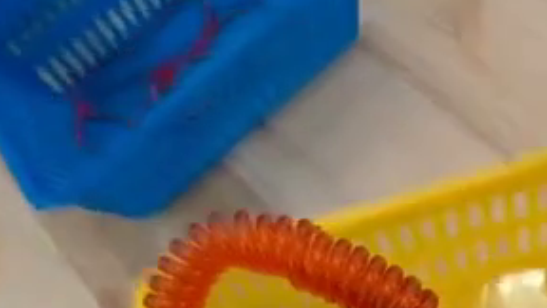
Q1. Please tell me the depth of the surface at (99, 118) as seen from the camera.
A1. 30.3 centimetres.

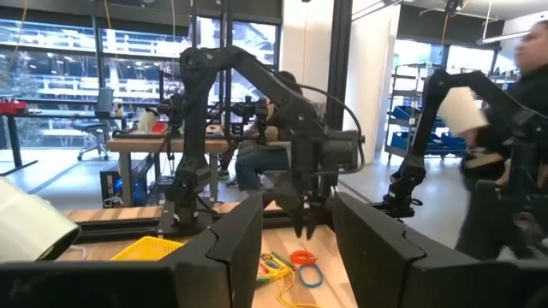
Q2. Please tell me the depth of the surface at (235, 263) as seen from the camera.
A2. 6.2 centimetres.

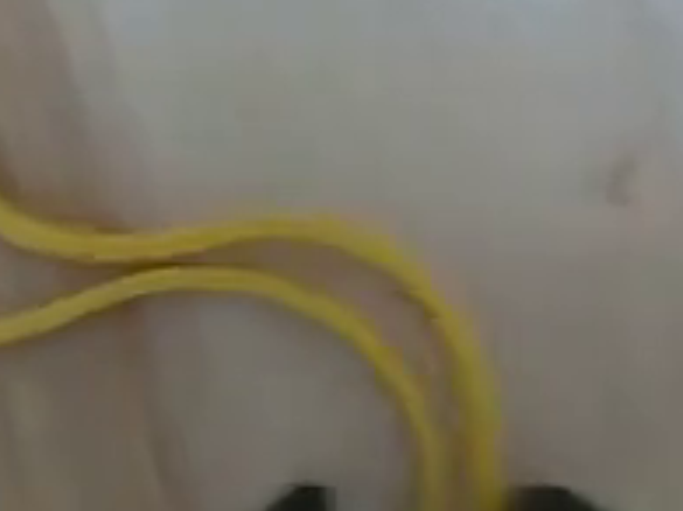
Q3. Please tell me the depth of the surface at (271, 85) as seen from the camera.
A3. 8.9 centimetres.

